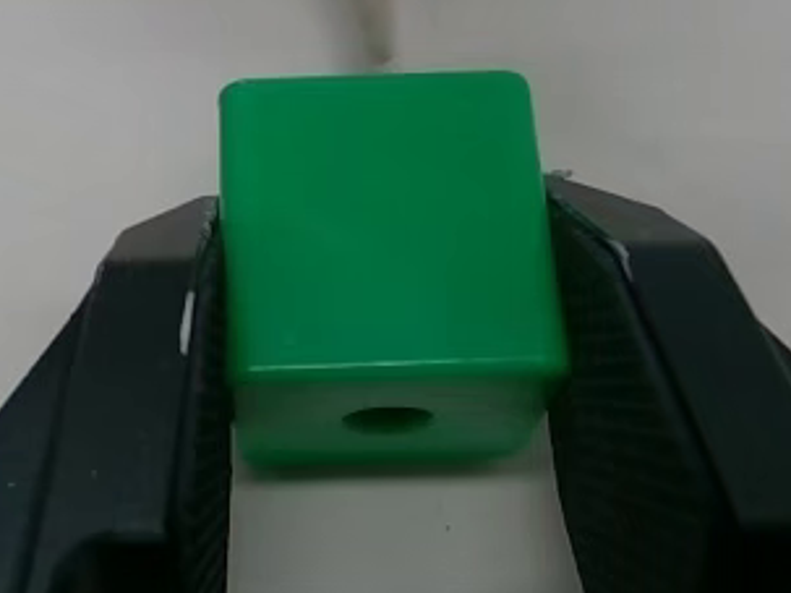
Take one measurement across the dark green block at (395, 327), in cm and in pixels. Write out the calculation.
Real size ~ 3.9 cm
Endpoints: (385, 73), (402, 470)
Size in pixels = sqrt((402 - 385)**2 + (470 - 73)**2) = 397 px
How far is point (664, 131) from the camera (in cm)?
12.6
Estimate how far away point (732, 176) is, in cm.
12.3
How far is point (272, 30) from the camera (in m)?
0.133
